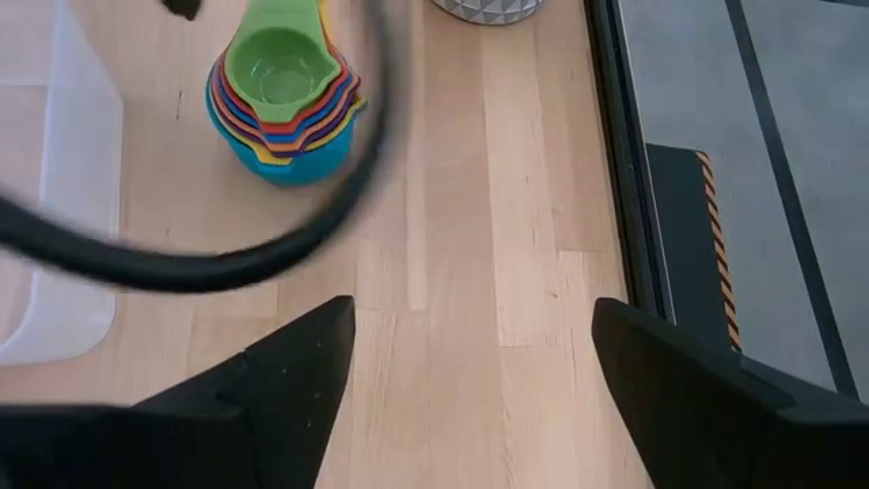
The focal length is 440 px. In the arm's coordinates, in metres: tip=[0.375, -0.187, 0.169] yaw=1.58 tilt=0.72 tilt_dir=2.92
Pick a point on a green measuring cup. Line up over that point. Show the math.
Green measuring cup: at (281, 65)
Where the gripper would land: (395, 363)
Gap right in the picture ≈ -0.077 m
Gap up in the picture ≈ 0.156 m
Picture right, in the arm's axes = (cos(yaw), sin(yaw)) = (cos(1.58), sin(1.58)) = (-0.009, 1.000)
Picture up, in the arm's axes = (-sin(yaw), cos(yaw)) = (-1.000, -0.009)
Move = gap right * picture right + gap up * picture up = -0.077 * (-0.009, 1.000) + 0.156 * (-1.000, -0.009) = (-0.155, -0.078) m
Goal = tip + move = (0.375, -0.187) + (-0.155, -0.078) = (0.220, -0.265) m
Distance to move = sqrt((-0.155)^2 + (-0.078)^2) = 0.174 m
Lined up already (within 0.02 m)? 0.174 >= 0.02, so no
